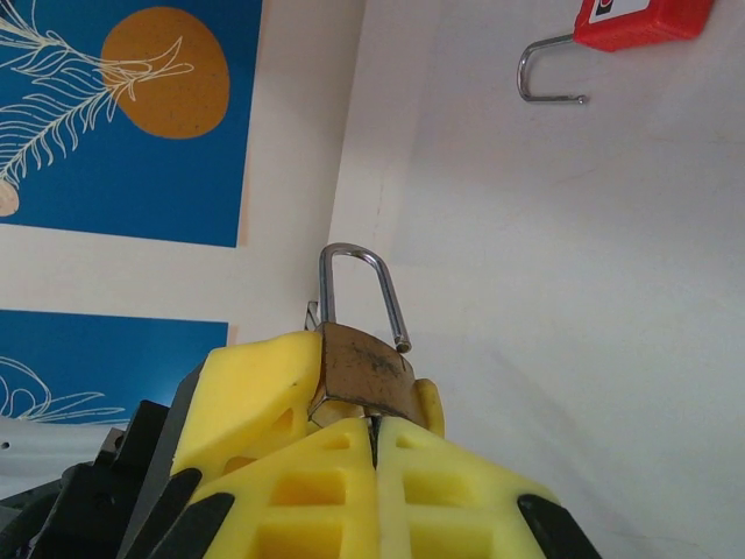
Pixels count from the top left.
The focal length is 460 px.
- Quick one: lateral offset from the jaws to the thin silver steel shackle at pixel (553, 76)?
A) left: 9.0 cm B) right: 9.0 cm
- B
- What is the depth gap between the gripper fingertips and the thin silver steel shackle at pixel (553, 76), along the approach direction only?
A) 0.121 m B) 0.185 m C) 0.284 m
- B
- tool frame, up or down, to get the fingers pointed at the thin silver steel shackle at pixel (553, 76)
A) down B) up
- B
